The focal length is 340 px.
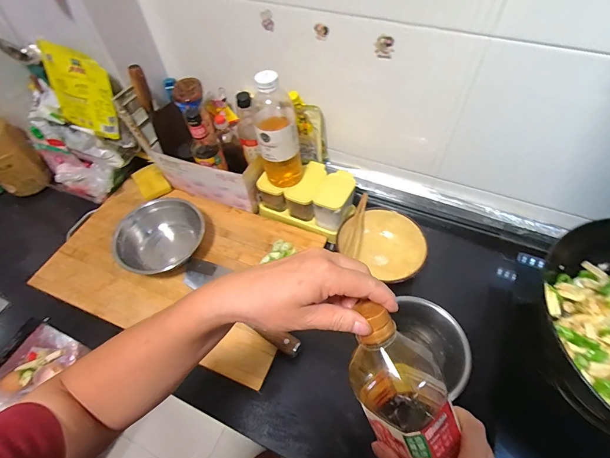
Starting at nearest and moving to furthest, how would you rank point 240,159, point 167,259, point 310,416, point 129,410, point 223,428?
point 129,410
point 310,416
point 167,259
point 240,159
point 223,428

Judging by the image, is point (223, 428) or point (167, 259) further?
point (223, 428)

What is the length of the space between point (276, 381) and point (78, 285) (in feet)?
1.465

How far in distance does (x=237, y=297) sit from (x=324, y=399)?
0.409 meters

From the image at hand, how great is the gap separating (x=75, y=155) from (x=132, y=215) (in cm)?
20.0

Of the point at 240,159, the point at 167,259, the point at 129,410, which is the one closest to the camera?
the point at 129,410

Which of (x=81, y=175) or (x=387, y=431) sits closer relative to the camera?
(x=387, y=431)

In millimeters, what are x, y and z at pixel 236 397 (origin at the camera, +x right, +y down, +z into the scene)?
(-120, 294, 590)

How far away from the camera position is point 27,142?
2.446ft

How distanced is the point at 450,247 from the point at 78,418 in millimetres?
733

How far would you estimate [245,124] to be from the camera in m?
0.720

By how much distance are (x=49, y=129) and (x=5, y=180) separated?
17.7cm

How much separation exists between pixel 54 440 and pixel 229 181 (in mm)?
526

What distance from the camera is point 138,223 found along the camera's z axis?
731 millimetres

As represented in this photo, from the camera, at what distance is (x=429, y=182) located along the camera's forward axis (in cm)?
73.3

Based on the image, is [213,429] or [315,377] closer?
[315,377]

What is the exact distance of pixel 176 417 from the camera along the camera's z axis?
1.123 m

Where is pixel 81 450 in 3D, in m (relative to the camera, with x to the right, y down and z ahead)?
(-0.191, 0.189, 0.288)

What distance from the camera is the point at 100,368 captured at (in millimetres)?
302

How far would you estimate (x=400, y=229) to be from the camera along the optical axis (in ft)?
2.296

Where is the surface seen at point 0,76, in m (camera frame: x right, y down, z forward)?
(-0.620, -0.310, 0.687)

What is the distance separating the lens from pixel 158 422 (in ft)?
3.649

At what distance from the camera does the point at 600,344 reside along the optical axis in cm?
45.6
